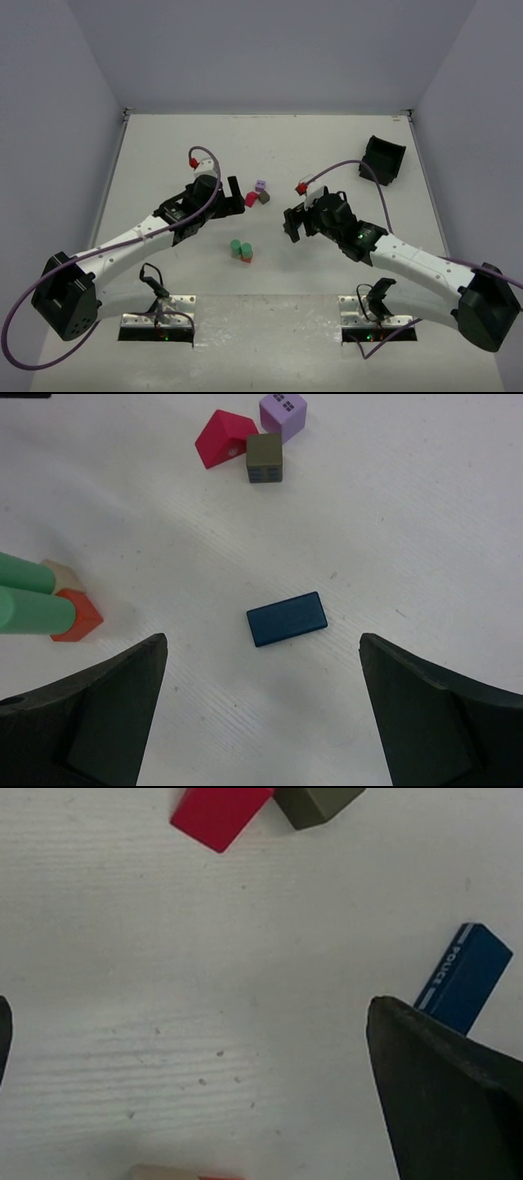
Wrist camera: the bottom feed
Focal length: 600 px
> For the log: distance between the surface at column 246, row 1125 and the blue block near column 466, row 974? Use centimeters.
about 14.2cm
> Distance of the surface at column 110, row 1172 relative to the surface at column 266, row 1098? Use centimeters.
about 8.1cm
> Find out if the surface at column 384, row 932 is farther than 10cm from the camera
yes
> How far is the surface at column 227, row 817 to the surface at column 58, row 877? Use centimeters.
about 7.9cm
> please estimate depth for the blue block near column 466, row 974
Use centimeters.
about 32.7cm
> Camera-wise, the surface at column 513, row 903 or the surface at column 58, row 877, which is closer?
the surface at column 58, row 877
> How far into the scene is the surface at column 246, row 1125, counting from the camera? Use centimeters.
about 29.6cm
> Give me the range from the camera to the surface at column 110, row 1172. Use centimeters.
about 27.0cm
